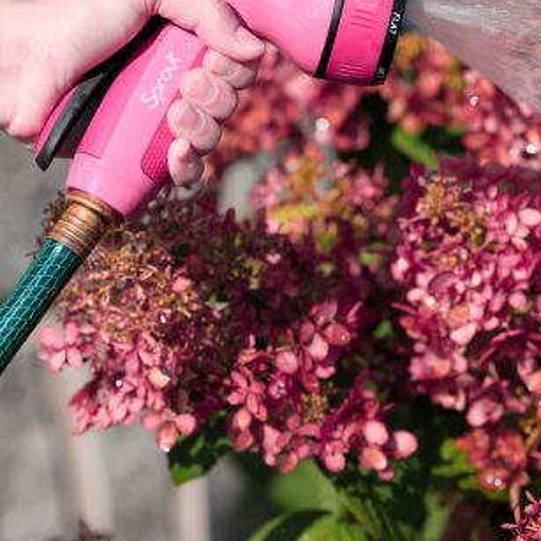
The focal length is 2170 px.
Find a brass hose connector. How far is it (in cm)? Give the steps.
Pixel: (83, 222)
Endpoints: (66, 245), (101, 201)
Size in the image = √((101 − 66)² + (245 − 201)²) = 56 px
Physical size ≈ 2.4 cm
Depth = focal length × physical size ÷ size in the image = 2170 × 2.4 ÷ 56 = 93.0 cm
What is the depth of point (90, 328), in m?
0.987
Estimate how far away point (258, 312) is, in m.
1.032
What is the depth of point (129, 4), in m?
0.947
